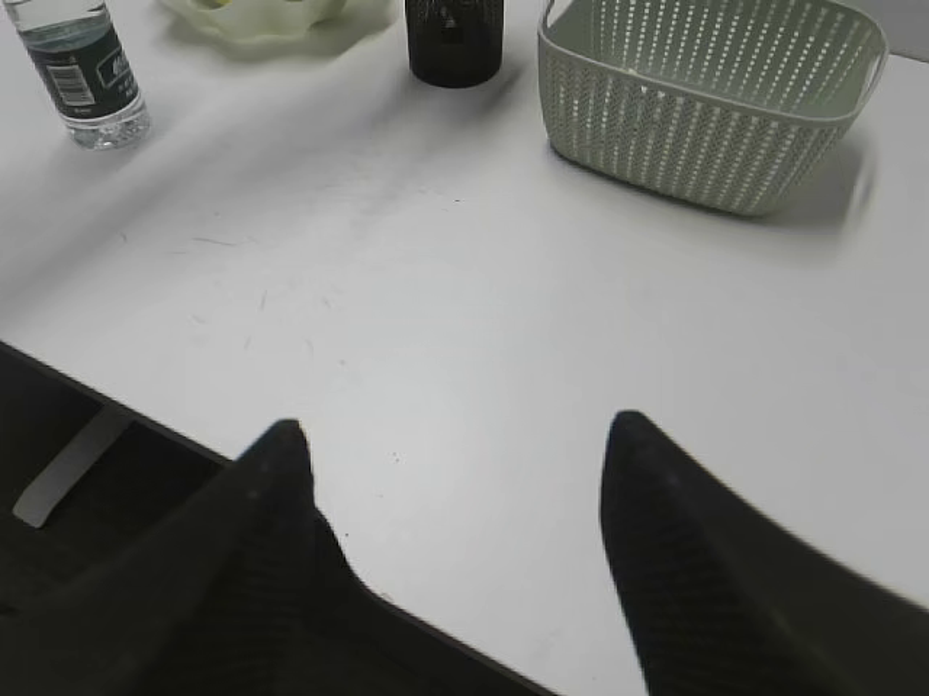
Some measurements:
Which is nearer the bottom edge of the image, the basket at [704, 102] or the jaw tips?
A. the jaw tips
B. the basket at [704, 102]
A

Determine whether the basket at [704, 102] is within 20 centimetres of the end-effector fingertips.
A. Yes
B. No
B

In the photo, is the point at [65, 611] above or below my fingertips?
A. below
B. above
A

